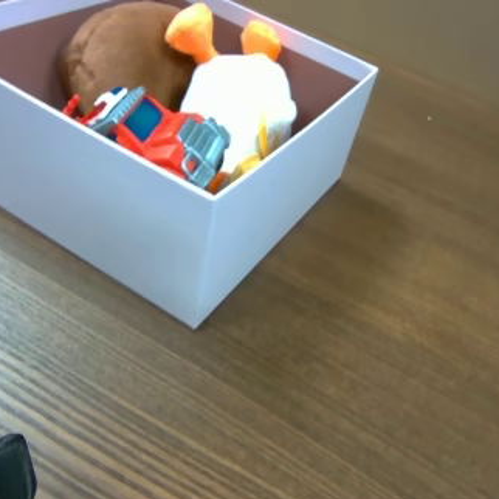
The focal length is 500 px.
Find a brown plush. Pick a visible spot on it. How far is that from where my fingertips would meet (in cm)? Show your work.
Where the fingertips would meet: pixel (285, 461), depth: about 9.5 cm
Brown plush: pixel (117, 53), depth: about 30.6 cm
Forward = object depth - fingertip depth = 30.6 - 9.5 = 21.1 cm
Right of the fingertips: about -10.4 cm
Down from the fingertips: about -17.2 cm
Straight-line distance = sqrt(forward^2 + right^2 + down^2) = sqrt(21.1^2 + (-10.4)^2 + (-17.2)^2) = 29.1 cm
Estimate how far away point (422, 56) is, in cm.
56.2
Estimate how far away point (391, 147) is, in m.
0.446
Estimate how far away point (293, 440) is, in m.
0.241
